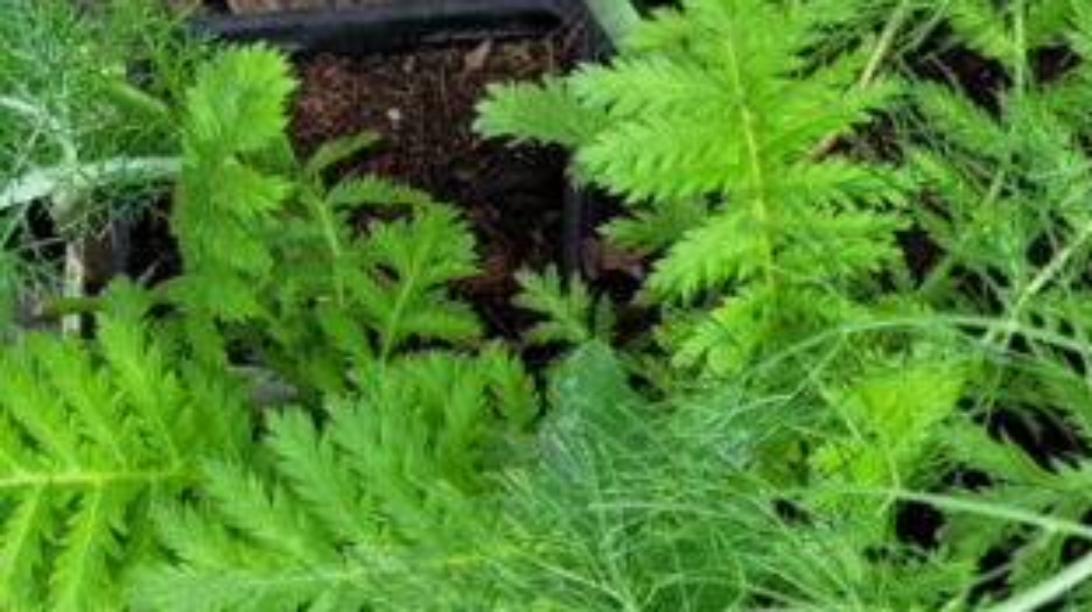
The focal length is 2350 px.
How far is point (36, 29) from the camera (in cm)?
51.7
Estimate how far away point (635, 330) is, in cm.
58.3
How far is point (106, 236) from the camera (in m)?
0.595
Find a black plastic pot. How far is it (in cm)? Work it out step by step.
Pixel: (407, 40)
Endpoints: (117, 229), (603, 43)
Apparent span = √((603 − 117)² + (229 − 43)²) = 520 px
True span ≈ 13.2 cm
Distance = focal length × true span / apparent span = 2350 × 13.2 / 520 = 59.7 cm
